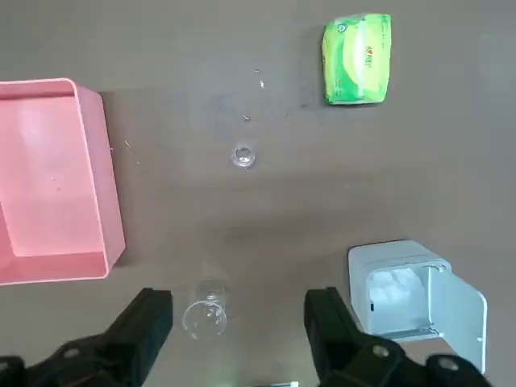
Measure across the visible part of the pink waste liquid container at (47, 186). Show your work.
Real size ≈ 32.7 cm
Edges: (62, 78), (62, 280)
Apparent size = 280 − 78 = 202 px
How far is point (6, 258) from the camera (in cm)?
59.4
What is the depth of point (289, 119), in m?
0.575
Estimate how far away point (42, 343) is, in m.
0.659
